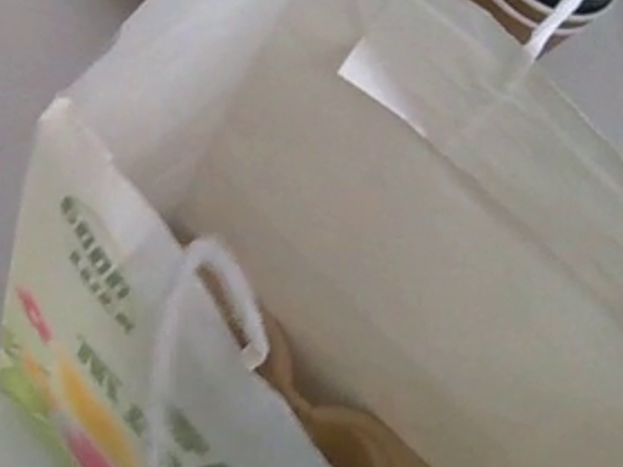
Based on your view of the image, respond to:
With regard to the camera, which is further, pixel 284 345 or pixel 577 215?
pixel 284 345

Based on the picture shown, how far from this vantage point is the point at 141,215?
19.0cm

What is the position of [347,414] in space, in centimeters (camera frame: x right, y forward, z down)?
(1.5, 41.7, 8.2)

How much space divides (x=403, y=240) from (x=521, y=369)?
0.062 meters

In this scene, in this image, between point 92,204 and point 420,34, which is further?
point 420,34

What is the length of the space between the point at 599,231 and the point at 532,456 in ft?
0.405

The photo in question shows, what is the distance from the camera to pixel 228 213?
15.56 inches

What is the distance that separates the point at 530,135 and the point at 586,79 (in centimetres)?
41.6

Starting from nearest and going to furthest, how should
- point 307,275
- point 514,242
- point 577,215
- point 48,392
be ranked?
point 577,215, point 514,242, point 48,392, point 307,275

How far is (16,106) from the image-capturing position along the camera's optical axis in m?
0.469

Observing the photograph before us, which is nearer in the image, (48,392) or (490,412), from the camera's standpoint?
(48,392)

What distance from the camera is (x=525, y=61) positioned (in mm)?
241

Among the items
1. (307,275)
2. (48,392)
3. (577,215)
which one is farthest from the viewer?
(307,275)

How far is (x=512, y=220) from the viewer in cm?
29.4

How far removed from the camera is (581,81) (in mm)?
640

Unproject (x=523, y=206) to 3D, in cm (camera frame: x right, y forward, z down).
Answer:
(6.5, 28.6, -0.9)

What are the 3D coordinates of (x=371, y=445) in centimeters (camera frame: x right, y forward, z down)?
(2.6, 41.0, 9.5)

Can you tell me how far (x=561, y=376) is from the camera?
12.67 inches

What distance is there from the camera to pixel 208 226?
41.4cm

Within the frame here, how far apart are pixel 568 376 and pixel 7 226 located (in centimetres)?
27.7

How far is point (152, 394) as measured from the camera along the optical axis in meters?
0.209

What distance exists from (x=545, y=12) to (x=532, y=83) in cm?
28.0

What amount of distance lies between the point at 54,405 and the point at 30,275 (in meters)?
0.088
